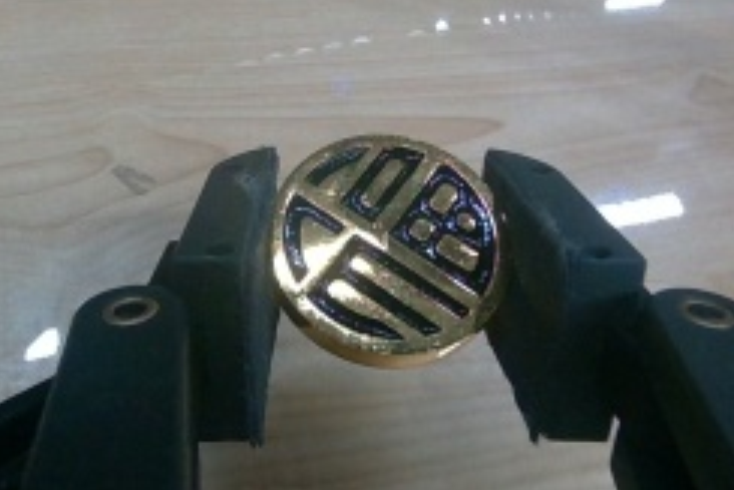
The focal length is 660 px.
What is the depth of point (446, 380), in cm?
13.1
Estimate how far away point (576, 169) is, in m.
0.17
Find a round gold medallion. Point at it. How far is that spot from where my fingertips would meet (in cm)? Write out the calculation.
Where the fingertips would meet: pixel (374, 227), depth ≈ 11.4 cm
Round gold medallion: pixel (386, 241), depth ≈ 8.9 cm
Ahead = object depth − fingertip depth = 8.9 − 11.4 = -2.5 cm
Right of the fingertips ≈ 0.0 cm
Down from the fingertips ≈ 0.0 cm
Straight-line distance = √(ahead² + right² + down²) = √((-2.5)² + 0.0² + 0.0²) = 2.5 cm
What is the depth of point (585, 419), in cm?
7.8
